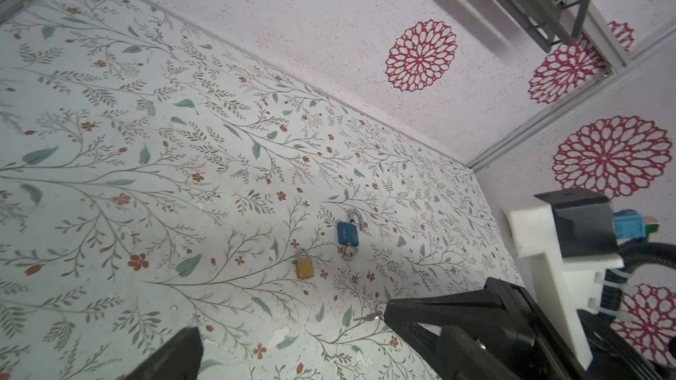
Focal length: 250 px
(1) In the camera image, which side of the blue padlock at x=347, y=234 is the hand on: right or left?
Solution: left
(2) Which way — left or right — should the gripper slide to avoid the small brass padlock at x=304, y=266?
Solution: right
